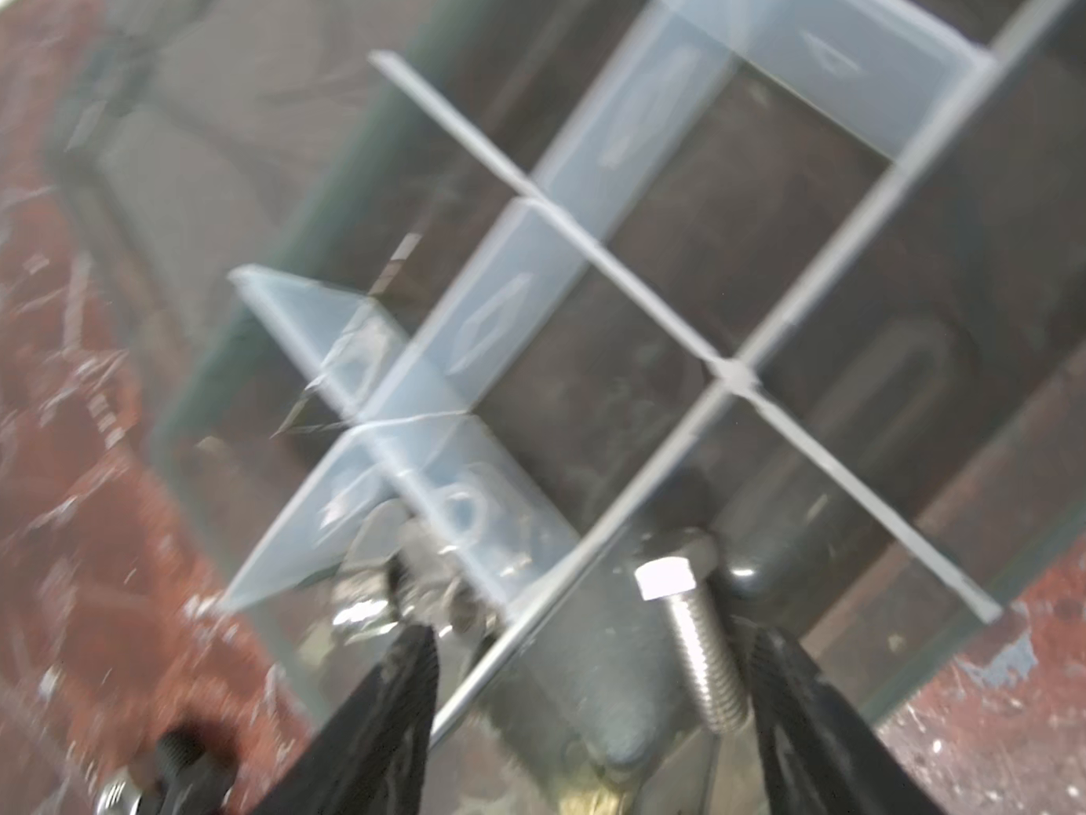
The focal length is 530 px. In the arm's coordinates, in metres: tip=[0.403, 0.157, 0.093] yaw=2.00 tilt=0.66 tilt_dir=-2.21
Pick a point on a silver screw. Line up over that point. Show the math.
Silver screw: pixel (698, 648)
Going straight down, the gripper lands at: (650, 566)
Offset right in the image ≈ 0.011 m
Offset up in the image ≈ -0.022 m
Image right, in the arm's axes = (cos(yaw), sin(yaw)) = (cos(2.00), sin(2.00)) = (-0.416, 0.909)
Image up, in the arm's axes = (-sin(yaw), cos(yaw)) = (-0.909, -0.416)
Move = offset right × image right + offset up × image up = 0.011 × (-0.416, 0.909) + (-0.022) × (-0.909, -0.416) = (0.015, 0.019) m
Target = tip + move = (0.403, 0.157) + (0.015, 0.019) = (0.418, 0.176) m
Length of the move = √(0.015² + 0.019²) = 0.024 m
Lined up before moving (within 0.02 m)? 0.024 ≥ 0.02, so no
